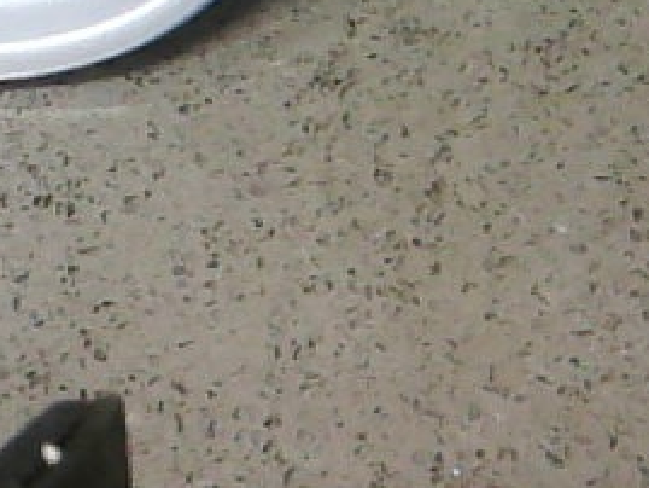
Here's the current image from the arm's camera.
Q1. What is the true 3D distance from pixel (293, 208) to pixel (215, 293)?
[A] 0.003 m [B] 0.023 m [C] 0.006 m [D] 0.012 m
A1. B

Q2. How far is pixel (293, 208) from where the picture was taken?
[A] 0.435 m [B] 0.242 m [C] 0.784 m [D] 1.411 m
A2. B

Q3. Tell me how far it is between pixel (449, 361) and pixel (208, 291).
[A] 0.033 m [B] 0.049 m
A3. B

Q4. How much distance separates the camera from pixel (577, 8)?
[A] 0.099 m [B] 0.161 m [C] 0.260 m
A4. C

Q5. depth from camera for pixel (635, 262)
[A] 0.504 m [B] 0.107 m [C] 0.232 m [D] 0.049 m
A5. C

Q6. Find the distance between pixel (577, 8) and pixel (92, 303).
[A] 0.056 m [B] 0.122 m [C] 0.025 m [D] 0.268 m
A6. B

